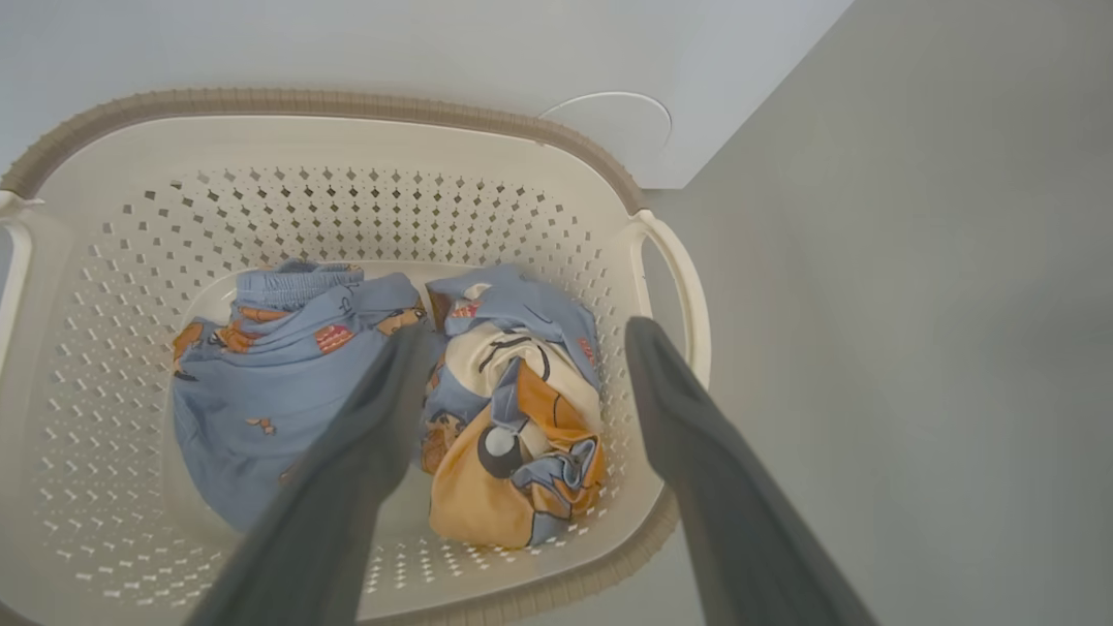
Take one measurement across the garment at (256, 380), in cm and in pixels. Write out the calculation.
Physical span: about 14.5 cm
Endpoints: (186, 462), (354, 269)
Span in pixels = sqrt((354 - 186)^2 + (462 - 269)^2) = 256 px
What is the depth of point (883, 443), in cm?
40.7
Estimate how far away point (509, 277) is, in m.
0.316
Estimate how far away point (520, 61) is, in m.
0.273
